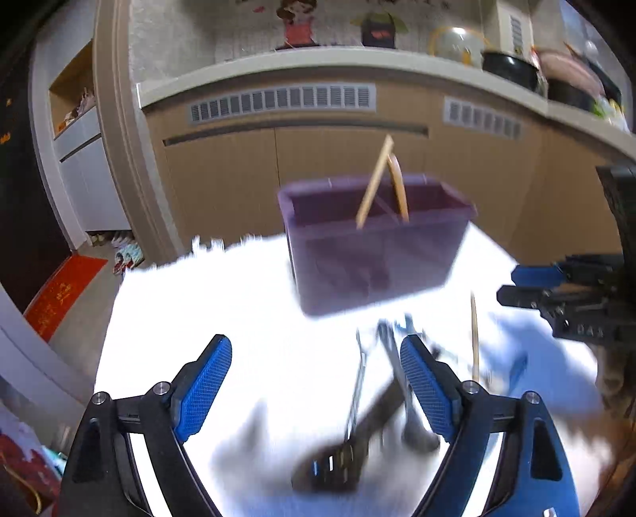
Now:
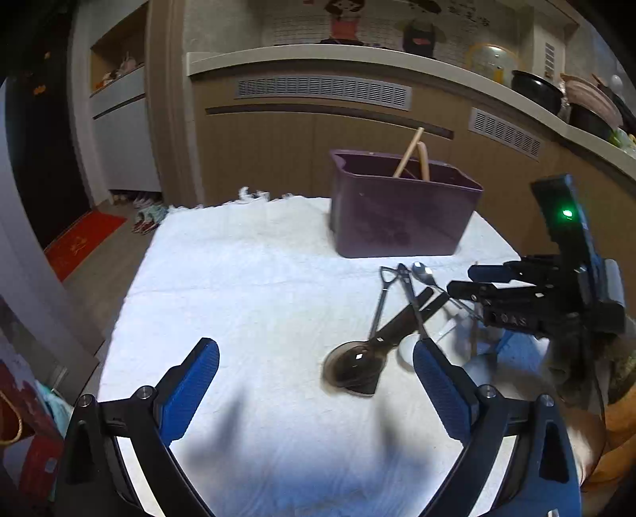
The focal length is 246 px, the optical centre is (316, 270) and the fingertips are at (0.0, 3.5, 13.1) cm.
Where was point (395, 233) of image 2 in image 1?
[371, 276]
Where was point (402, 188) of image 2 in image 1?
[371, 233]
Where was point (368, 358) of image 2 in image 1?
[345, 460]
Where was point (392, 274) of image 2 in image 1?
[370, 336]
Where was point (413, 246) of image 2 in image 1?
[395, 286]
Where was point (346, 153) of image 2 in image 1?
[298, 193]
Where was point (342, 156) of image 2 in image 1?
[293, 198]
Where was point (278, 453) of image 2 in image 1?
out of view
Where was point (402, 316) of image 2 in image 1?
[385, 390]
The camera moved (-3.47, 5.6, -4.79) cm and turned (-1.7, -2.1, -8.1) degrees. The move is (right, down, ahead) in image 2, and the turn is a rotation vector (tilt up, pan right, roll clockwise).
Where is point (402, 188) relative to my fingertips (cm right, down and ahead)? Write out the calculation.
In image 1: (371, 233)
Lens distortion: too large to triangulate
Depth by eye ≈ 22.9 cm
Right of the camera ≈ 8.7 cm
Down from the camera ≈ -8.4 cm
From the fingertips = (right, down, depth) − fingertips = (8.7, -8.4, 22.9) − (0.0, 3.5, 13.1) = (8.7, -11.9, 9.8) cm
Between the fingers? no
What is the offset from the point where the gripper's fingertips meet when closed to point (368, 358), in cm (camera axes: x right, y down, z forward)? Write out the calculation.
In image 1: (345, 460)
Lens distortion: too large to triangulate
Depth by eye ≈ 17.7 cm
Right of the camera ≈ 4.0 cm
Down from the camera ≈ 6.7 cm
From the fingertips = (right, down, depth) − fingertips = (4.0, 6.7, 17.7) − (0.0, 3.5, 13.1) = (4.0, 3.2, 4.6) cm
Between the fingers? no
